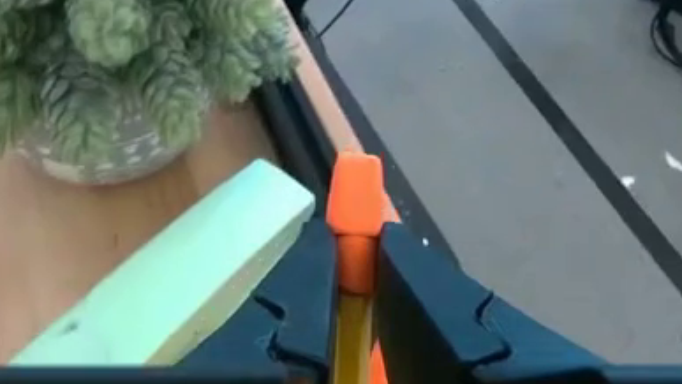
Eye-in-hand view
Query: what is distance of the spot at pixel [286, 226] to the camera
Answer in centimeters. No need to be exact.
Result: Roughly 20 centimeters.
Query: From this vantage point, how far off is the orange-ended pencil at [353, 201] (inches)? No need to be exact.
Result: About 4 inches from the camera.
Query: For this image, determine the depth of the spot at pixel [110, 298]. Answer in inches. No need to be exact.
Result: Roughly 6 inches.
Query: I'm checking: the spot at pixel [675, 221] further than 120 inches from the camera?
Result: Nope
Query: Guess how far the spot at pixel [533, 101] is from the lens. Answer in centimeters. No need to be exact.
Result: The camera is 154 centimeters from the spot at pixel [533, 101].
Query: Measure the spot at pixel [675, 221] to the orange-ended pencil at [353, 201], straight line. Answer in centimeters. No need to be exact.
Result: They're about 152 centimeters apart.
